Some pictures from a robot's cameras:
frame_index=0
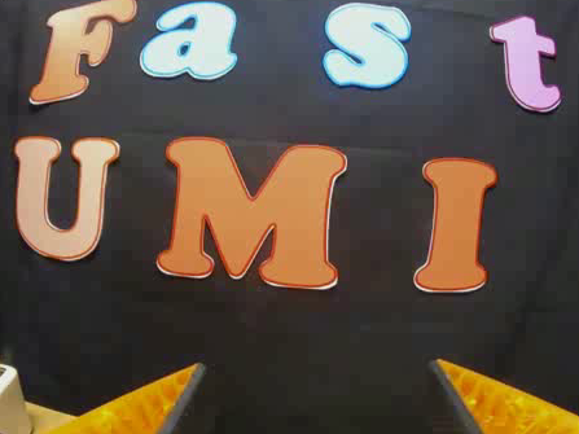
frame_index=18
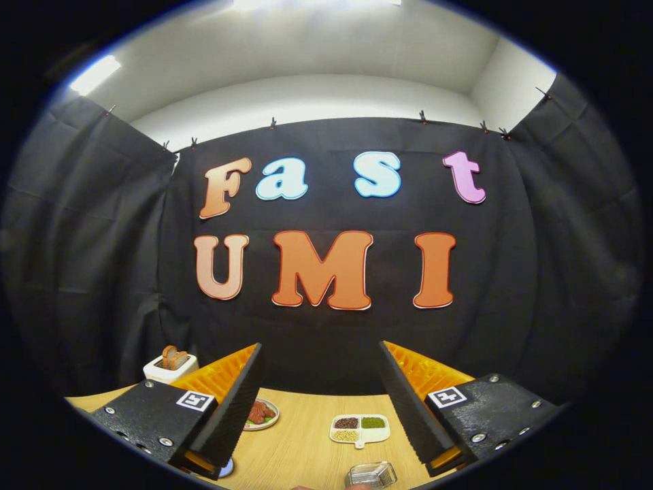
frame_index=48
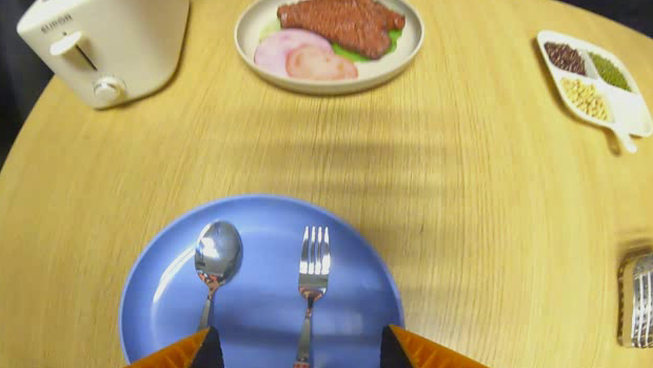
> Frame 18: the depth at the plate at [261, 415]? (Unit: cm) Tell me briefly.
41.9 cm.
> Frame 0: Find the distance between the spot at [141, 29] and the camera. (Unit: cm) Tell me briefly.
Close to 85.5 cm.
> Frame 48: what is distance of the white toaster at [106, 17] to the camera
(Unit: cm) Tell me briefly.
22.1 cm or so.
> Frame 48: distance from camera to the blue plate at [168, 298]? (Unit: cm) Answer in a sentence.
That's 23.6 cm.
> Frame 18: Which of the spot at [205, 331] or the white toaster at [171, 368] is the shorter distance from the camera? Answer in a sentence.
Pretty sure it's the white toaster at [171, 368].
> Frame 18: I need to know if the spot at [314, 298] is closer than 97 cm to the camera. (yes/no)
Yes
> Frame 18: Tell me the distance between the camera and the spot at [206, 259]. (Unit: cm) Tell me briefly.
About 87.3 cm.
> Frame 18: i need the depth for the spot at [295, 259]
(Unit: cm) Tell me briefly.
Around 79.7 cm.
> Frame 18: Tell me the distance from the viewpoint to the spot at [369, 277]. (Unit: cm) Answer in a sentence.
I'd say 75.3 cm.
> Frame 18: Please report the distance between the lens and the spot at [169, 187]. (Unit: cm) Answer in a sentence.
It's 99.3 cm away.
